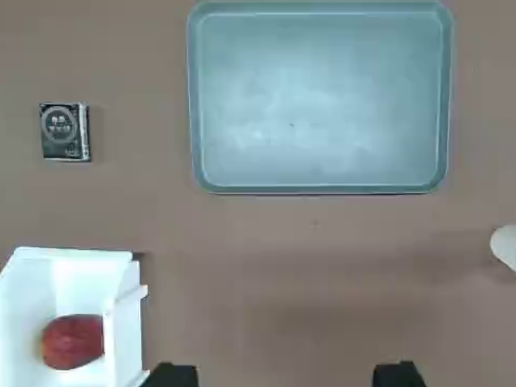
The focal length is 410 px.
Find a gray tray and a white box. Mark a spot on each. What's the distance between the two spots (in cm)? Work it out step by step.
Gray tray: pixel (319, 97), depth ≈ 55.6 cm
White box: pixel (43, 284), depth ≈ 57.7 cm
Offset in the image plane ≈ 46.8 cm
Depth offset = 57.7 − 55.6 = 2.1 cm
Total distance = √(offset in the image plane² + depth offset²) = √(46.8² + 2.1²) = 46.8 cm
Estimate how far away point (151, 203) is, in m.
0.582
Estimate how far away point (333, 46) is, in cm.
54.5
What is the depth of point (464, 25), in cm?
54.1
